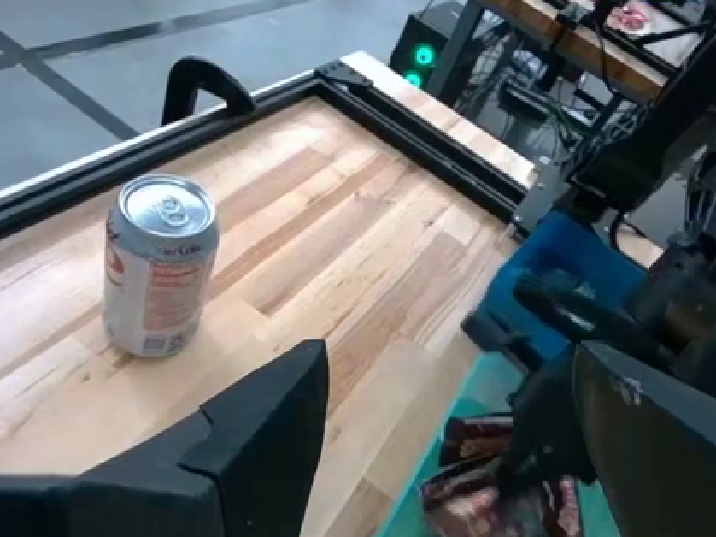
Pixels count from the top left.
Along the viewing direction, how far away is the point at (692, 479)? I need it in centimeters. The z-distance from the camera to the point at (692, 479) is 6.7 cm.
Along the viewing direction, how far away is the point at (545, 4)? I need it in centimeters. The z-distance from the camera to the point at (545, 4) is 153.8 cm.
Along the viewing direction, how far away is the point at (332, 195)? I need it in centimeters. The z-distance from the camera to the point at (332, 195) is 60.5 cm.
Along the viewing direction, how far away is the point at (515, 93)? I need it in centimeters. The z-distance from the camera to the point at (515, 93) is 259.7 cm.
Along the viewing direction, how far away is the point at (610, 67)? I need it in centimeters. The z-distance from the camera to the point at (610, 67) is 144.5 cm.
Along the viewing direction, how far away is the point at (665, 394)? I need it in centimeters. The z-distance from the camera to the point at (665, 394) is 7.7 cm.
